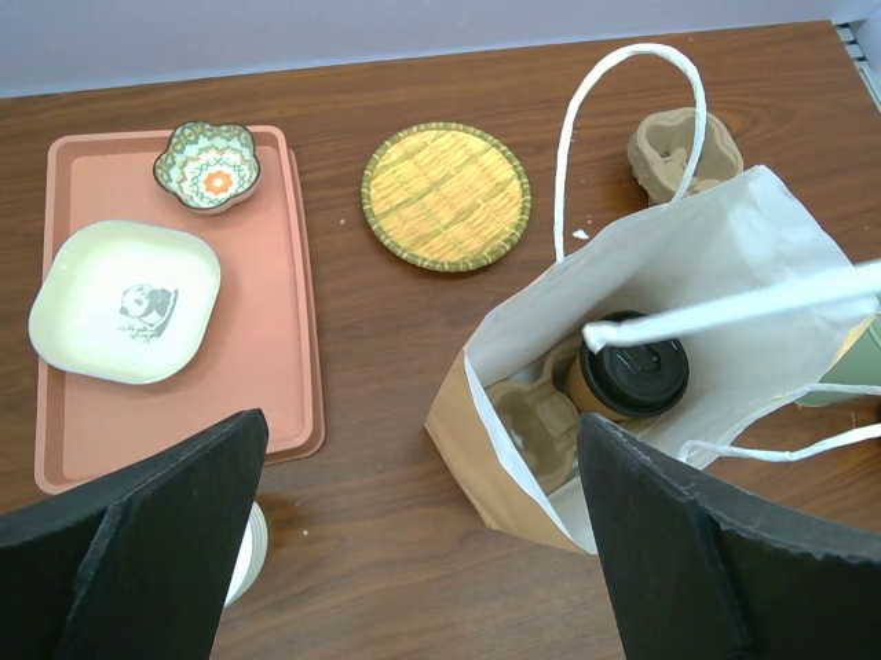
In the wrist camera image, does the woven coaster seen at (445, 189) need to be moved right or left to be at the orange tray seen at (255, 360)?
1: right
2: left
Answer: 2
Which direction must the white plate seen at (120, 312) be moved, horizontally, to be centred in the photograph?
1: right
2: left
Answer: 1
Which way, closer to the camera or farther from it, must the woven coaster seen at (445, 189) be carried to arrive at the paper bag seen at (738, 237)?
1: closer
2: farther
Answer: 1
Relative to the paper bag seen at (738, 237), is the white plate seen at (120, 312) on the left or the right in the image?
1: left
2: right
Answer: 1
With respect to the image's vertical axis, is the white plate seen at (120, 312) displaced down or up from the woven coaster seen at (445, 189)?
1: up
2: down
Answer: 2
Against the orange tray seen at (255, 360), is the woven coaster seen at (445, 189) down or up in the picture?
1: up
2: down
Answer: 1
With the gripper camera view in mind, would the white plate seen at (120, 312) be wider than 10 centimetres?
1: Yes
2: No
Answer: 1
Would the woven coaster seen at (445, 189) turn out too wide for fingers spreading to 40 centimetres?
1: No
2: Yes
Answer: 1
